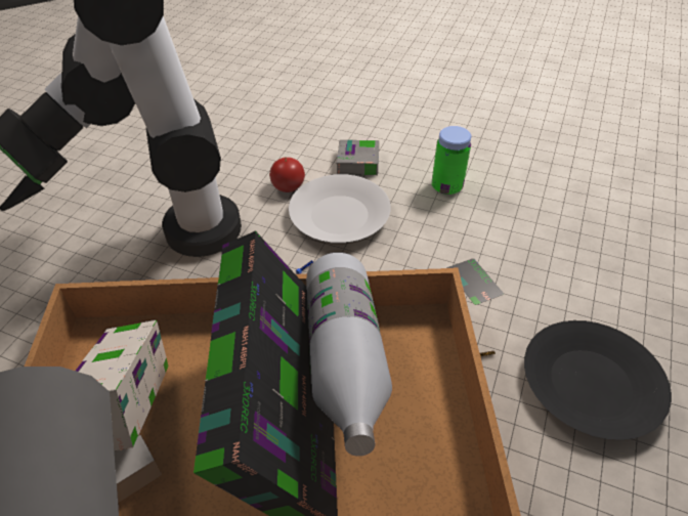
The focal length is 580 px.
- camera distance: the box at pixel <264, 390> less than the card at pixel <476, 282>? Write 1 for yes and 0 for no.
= 1
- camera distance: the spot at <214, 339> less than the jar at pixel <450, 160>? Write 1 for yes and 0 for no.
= 1
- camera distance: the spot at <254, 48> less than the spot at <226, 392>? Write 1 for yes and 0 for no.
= 0
